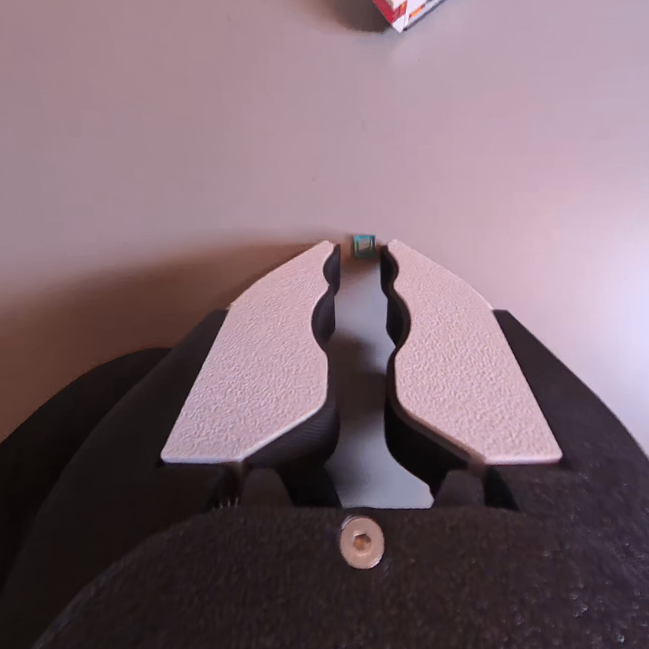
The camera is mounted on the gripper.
Q: Find the distance between the point at (122, 471) and the camera.
A: Looking through the camera, the point at (122, 471) is about 2.7in away.
Q: How much depth separates the point at (486, 502) from the point at (151, 337)?
A: The point at (151, 337) sits deeper in the scene than the point at (486, 502), by 3.7in.
Q: Could you tell me how far apart the point at (234, 373) and the point at (633, 133) really are?
A: distance from the point at (234, 373) to the point at (633, 133) is roughly 6.4in
Q: Could you estimate how far the point at (633, 133) is from the camera?
A: The range from the camera to the point at (633, 133) is 4.9in.
Q: Estimate the camera's range to the point at (527, 427).
A: Relative to the camera, the point at (527, 427) sits at a depth of 2.7in.
Q: Is the point at (234, 373) further away from the camera than the point at (564, 359)?
A: nope
Q: Calculate the distance from the point at (122, 471) to the point at (564, 359).
A: The direct distance between the point at (122, 471) and the point at (564, 359) works out to 5.6in.
